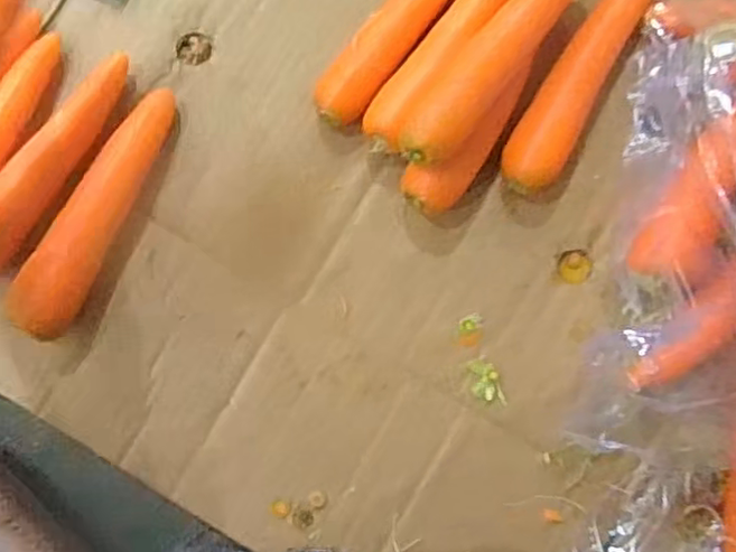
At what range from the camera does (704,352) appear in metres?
0.45

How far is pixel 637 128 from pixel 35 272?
40.0 centimetres

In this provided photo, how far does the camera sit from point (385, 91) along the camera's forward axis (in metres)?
0.45

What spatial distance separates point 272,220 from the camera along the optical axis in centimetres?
45.5

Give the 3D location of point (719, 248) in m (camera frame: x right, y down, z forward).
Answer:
(0.201, -0.016, 0.434)

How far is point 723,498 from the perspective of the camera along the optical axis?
45.4 cm

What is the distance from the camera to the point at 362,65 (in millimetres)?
445

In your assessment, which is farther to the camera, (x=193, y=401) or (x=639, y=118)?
(x=639, y=118)

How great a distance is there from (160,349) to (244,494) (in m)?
0.11

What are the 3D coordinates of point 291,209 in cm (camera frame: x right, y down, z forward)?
(-5.3, -4.5, 45.8)

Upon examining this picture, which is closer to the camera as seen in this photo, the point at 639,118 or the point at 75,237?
the point at 75,237

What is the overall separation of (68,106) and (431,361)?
0.29 meters

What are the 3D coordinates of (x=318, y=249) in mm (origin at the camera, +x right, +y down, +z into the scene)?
(-35, -18, 456)

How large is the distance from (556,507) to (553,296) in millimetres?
135

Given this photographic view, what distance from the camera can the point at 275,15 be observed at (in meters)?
0.47

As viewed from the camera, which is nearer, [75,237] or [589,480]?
[75,237]

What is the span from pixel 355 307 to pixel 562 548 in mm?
197

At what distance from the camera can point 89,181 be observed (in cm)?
41.1

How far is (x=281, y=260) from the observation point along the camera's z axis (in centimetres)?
45.2

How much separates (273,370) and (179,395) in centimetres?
6.3

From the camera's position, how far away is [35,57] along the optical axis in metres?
0.43
